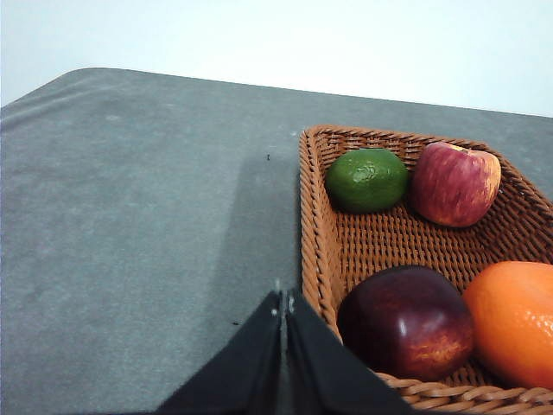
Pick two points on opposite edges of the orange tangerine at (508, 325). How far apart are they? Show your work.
True span ≈ 6.7 cm
Edge pixels: (508, 261), (508, 379)
Span in pixels = 379 − 261 = 118 px
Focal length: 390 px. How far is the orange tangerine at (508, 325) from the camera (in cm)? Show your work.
Distance = focal length × true span ÷ span in pixels = 390 × 6.7 ÷ 118 = 22.1 cm
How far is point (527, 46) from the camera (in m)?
0.662
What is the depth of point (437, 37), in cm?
65.9
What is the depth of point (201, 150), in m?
0.467
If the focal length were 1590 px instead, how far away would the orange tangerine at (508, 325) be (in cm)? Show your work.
Distance = focal length × true span ÷ span in pixels = 1590 × 6.7 ÷ 118 = 90.3 cm
